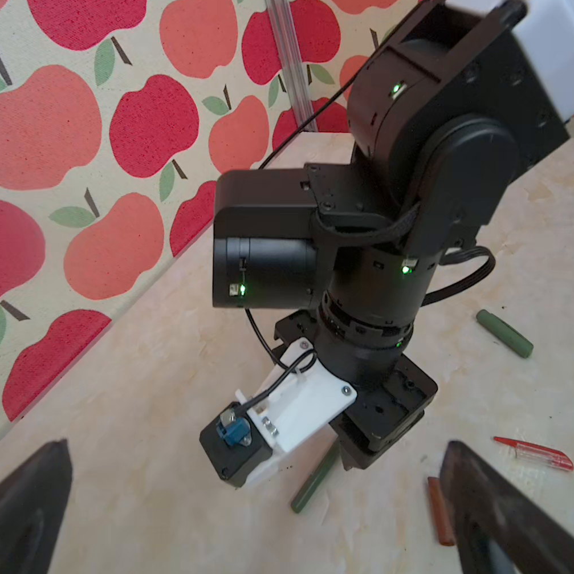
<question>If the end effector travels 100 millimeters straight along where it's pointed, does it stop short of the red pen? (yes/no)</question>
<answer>Yes.</answer>
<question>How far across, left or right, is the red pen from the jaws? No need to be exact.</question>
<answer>Right by 230 millimeters.</answer>
